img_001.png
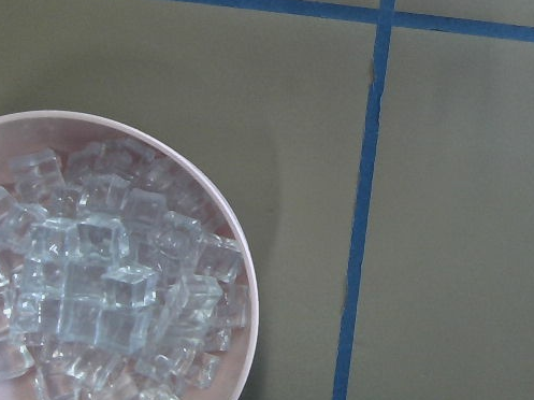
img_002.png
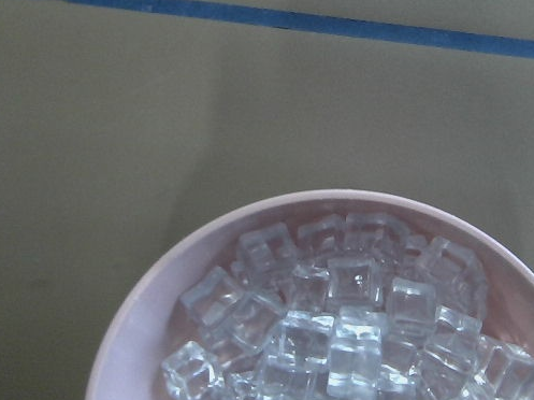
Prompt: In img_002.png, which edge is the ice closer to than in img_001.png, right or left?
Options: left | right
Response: right

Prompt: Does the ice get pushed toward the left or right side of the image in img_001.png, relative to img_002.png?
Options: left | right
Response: left

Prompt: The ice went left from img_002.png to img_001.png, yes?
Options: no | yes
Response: yes

